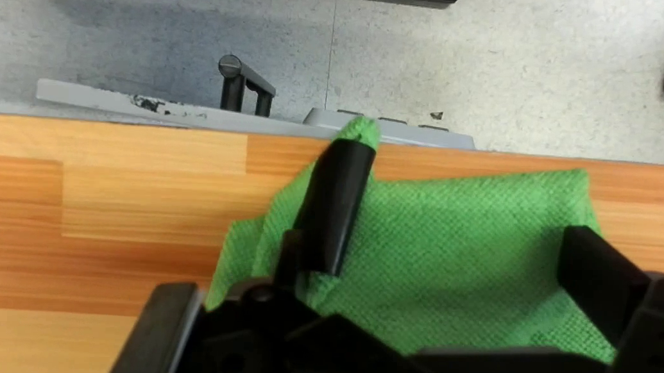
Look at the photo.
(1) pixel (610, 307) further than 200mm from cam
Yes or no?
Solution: no
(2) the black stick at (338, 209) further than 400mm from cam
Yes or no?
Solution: no
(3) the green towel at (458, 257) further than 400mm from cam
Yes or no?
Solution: no
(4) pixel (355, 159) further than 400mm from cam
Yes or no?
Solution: no
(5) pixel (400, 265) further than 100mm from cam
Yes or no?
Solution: yes
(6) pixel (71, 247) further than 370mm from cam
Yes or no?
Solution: no
